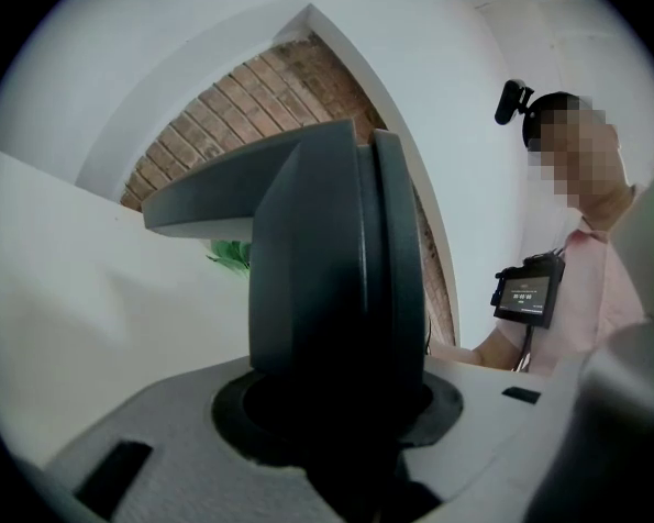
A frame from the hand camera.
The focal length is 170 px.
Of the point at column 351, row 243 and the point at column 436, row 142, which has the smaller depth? The point at column 351, row 243.
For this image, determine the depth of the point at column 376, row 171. Approximately 2.7 inches.
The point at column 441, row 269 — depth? Approximately 38.6 inches.
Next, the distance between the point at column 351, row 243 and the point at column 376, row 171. Approximately 1.5 inches.
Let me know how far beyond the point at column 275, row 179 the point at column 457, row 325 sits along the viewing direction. Approximately 48.7 inches.
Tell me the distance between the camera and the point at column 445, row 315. Approximately 51.1 inches.
